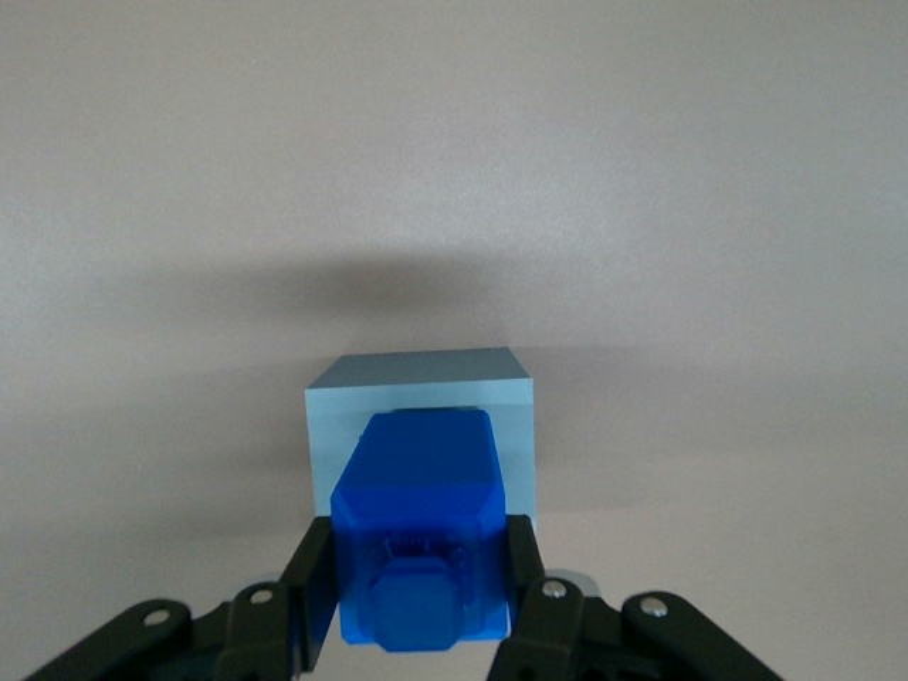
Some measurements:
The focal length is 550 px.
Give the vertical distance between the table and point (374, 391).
81 mm
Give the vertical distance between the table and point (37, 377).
0 mm
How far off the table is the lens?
293 mm
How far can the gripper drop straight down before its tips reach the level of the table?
146 mm
